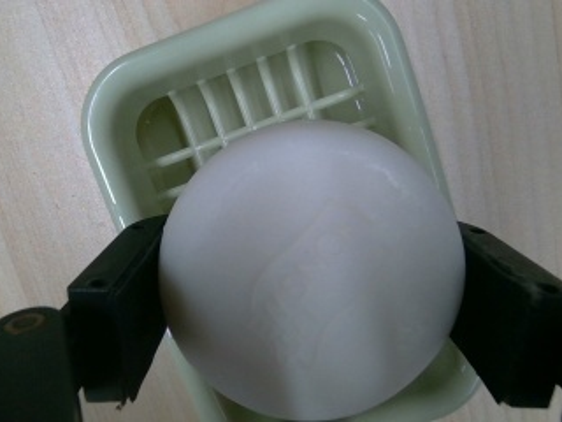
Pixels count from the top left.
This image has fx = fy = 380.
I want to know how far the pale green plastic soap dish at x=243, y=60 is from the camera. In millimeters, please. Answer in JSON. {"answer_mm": 98}
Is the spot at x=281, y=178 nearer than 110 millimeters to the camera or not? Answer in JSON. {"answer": true}
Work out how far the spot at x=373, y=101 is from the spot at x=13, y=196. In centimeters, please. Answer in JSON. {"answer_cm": 12.5}
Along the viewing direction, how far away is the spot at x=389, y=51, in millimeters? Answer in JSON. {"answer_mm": 93}
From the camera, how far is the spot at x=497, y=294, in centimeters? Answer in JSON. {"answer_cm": 7.3}
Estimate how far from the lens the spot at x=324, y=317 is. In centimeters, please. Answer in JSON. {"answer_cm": 6.8}
